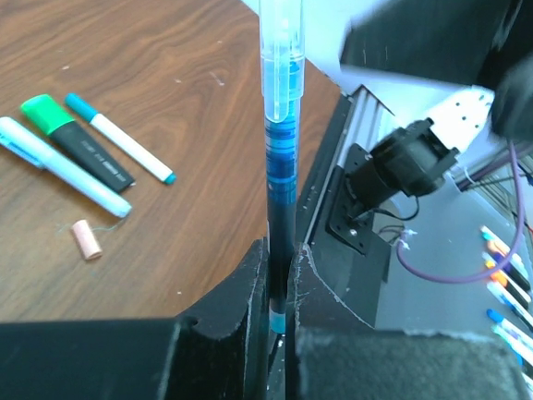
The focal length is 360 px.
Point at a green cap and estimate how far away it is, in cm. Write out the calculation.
Location: (48, 115)
Edge pixels: (31, 98), (59, 127)
Size in pixels = sqrt((59 - 31)^2 + (127 - 98)^2) = 40 px
Actual size ≈ 3.2 cm
Distance from the camera = focal length * actual size / size in pixels = 360 * 3.2 / 40 = 28.8 cm
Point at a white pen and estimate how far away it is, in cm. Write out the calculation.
Location: (99, 122)
Edge pixels: (68, 96), (173, 181)
Size in pixels = sqrt((173 - 68)^2 + (181 - 96)^2) = 135 px
Actual size ≈ 12.2 cm
Distance from the camera = focal length * actual size / size in pixels = 360 * 12.2 / 135 = 32.5 cm
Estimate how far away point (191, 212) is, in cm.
36.1
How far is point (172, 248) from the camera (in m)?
0.33
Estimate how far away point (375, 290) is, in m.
0.46
